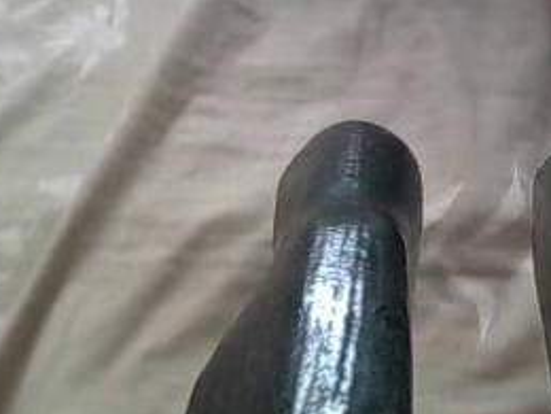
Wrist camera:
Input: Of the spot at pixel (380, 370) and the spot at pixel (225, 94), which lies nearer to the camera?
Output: The spot at pixel (380, 370) is nearer the lens.
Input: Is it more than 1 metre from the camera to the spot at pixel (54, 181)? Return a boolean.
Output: false
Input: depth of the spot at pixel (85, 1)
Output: Maybe 0.583 metres.
